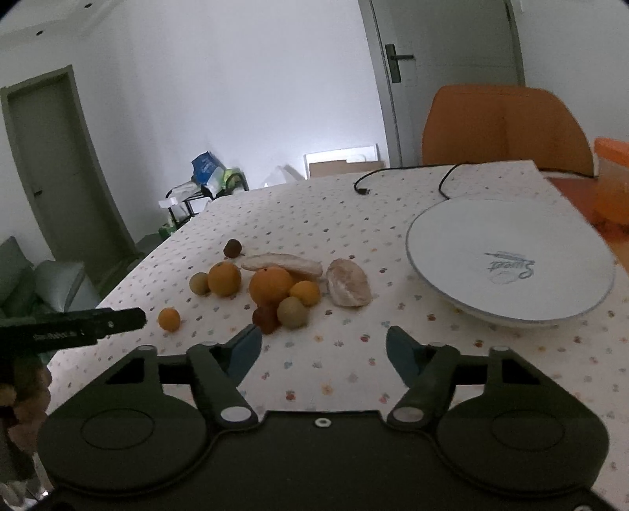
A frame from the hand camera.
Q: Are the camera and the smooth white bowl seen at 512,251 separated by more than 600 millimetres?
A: No
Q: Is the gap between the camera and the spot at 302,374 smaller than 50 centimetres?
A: Yes
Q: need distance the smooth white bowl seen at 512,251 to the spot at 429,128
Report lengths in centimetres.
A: 46.8
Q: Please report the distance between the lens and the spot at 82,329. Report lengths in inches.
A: 5.7
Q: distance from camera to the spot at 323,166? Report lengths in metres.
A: 1.697
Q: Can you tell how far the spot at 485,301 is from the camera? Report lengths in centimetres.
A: 20.6
